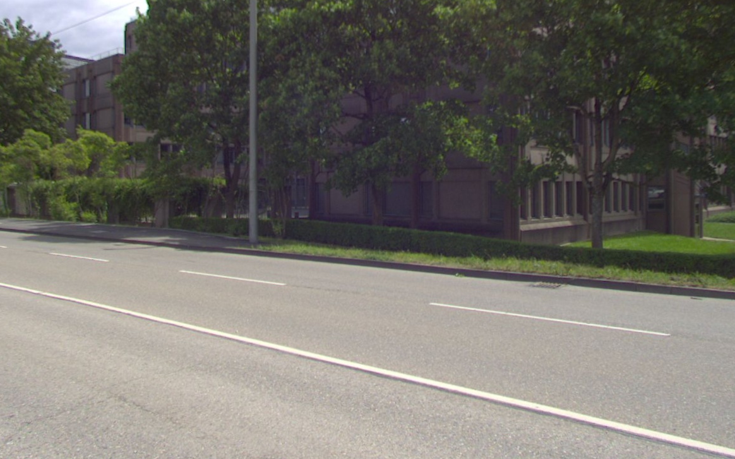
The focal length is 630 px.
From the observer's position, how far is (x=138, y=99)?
2462 cm

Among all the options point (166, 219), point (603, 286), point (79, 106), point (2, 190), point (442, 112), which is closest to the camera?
point (603, 286)

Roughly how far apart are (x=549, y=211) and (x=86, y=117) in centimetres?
4435

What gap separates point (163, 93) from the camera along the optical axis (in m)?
24.5

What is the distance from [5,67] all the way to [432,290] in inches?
1788

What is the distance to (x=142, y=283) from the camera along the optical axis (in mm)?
10574

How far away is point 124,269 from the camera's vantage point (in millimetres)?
13015

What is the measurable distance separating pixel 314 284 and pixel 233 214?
1933cm

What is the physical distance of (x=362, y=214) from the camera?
33755 millimetres

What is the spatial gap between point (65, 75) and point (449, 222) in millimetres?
46511

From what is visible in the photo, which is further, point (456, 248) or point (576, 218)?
point (576, 218)

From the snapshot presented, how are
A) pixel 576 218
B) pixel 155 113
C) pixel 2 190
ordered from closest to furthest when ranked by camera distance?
pixel 155 113
pixel 576 218
pixel 2 190

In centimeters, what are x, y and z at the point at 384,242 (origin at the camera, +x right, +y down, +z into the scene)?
(56, 41, 2133)

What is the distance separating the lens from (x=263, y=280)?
11497mm

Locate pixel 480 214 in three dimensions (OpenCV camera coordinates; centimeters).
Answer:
(515, -68, 2895)

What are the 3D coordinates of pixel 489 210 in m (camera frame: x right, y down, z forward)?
(5.47, -0.84, 28.66)

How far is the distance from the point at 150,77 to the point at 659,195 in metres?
33.8

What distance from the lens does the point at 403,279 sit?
1180 centimetres

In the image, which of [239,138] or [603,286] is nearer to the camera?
[603,286]

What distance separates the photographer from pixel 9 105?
143ft

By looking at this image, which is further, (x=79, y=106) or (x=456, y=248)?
(x=79, y=106)

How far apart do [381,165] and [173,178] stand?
37.2ft

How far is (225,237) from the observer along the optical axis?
2220cm
